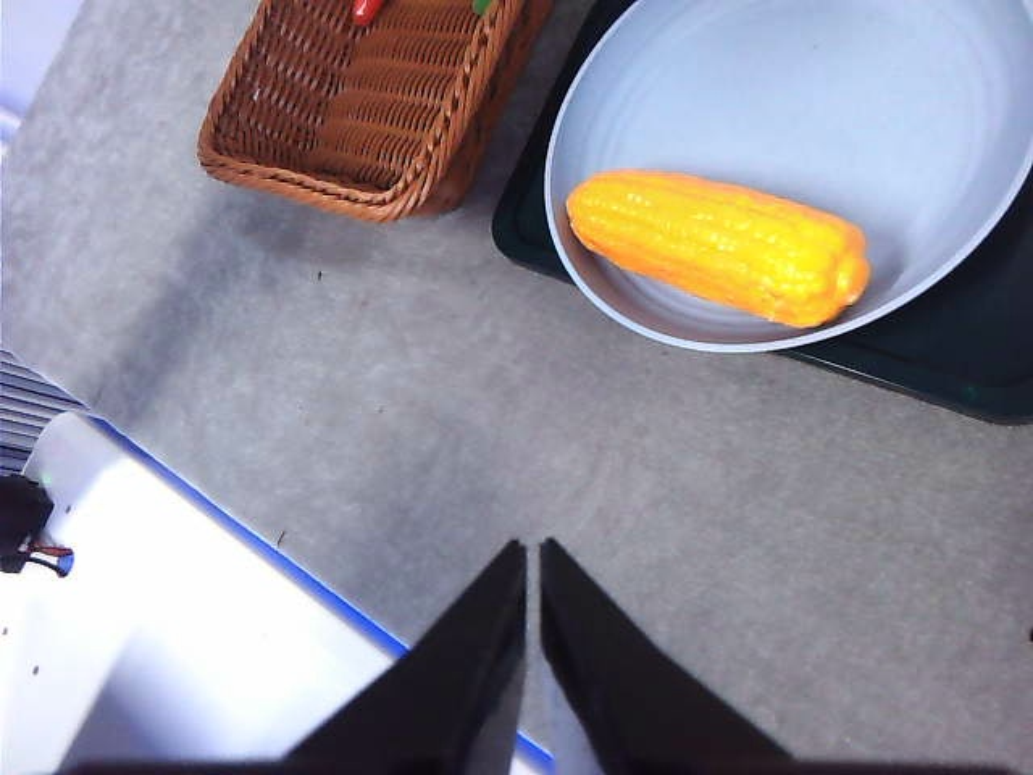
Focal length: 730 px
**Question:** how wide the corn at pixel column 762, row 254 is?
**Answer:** Around 45 mm

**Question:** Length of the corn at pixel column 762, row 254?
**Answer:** Around 131 mm

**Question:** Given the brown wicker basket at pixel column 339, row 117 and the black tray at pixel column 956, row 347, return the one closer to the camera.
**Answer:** The black tray

